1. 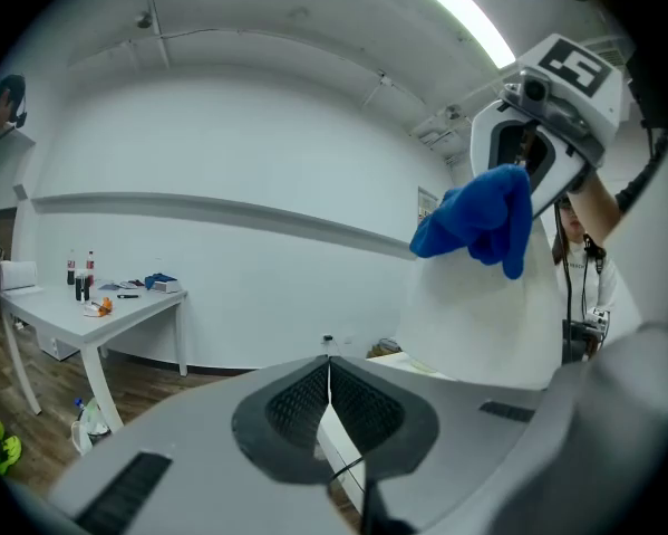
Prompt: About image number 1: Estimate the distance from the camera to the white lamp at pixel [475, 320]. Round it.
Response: 0.1 meters

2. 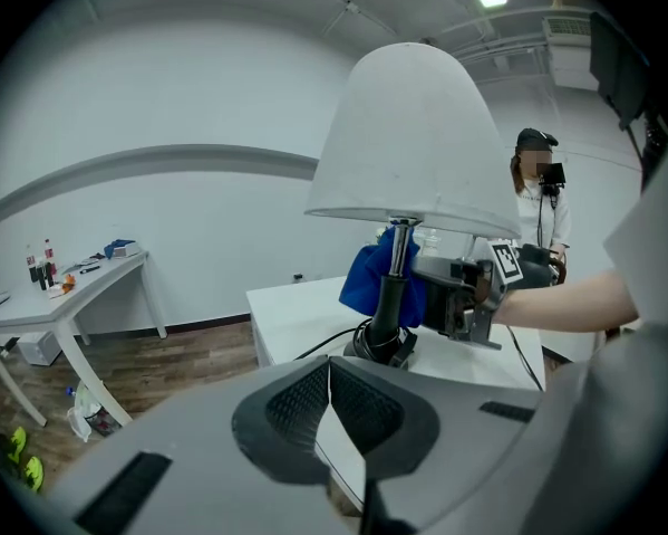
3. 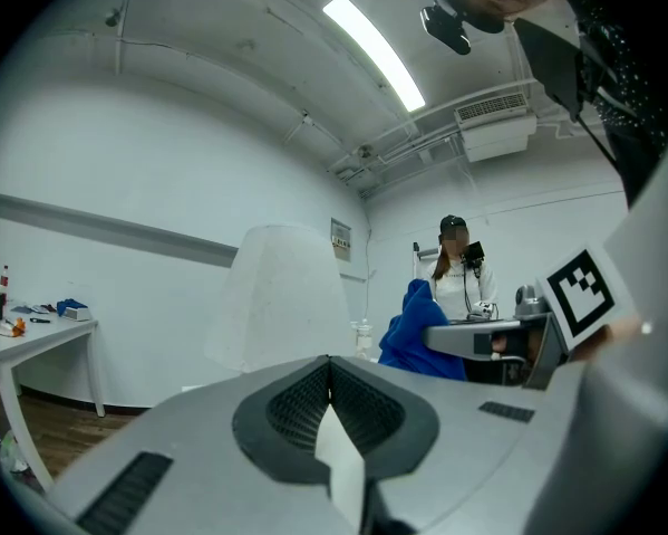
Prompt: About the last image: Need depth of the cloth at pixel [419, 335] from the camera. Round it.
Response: 0.2 meters

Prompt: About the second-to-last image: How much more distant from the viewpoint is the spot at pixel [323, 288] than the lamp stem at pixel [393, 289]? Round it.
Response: 0.3 meters

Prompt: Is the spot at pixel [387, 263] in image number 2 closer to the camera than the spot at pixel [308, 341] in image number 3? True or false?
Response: false

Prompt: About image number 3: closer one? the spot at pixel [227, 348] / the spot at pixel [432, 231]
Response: the spot at pixel [227, 348]

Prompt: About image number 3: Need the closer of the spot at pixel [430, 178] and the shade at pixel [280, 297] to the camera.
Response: the shade at pixel [280, 297]

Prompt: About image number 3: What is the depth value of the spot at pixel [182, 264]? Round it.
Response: 1.1 meters

